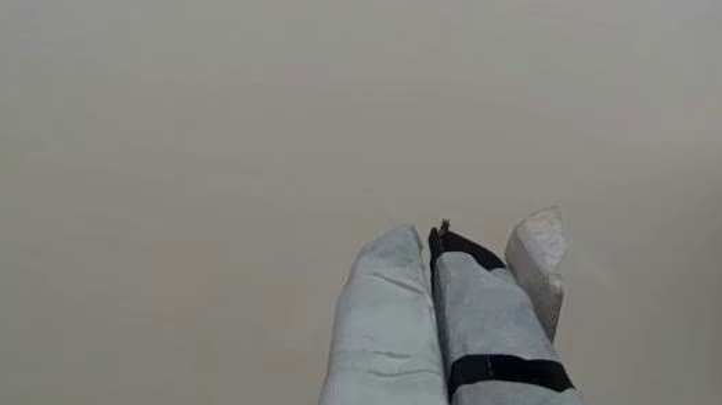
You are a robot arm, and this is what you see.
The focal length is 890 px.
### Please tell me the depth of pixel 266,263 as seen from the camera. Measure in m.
About 0.196 metres.

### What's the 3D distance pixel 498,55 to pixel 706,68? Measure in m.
roughly 0.050 metres

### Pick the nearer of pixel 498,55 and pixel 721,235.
pixel 721,235

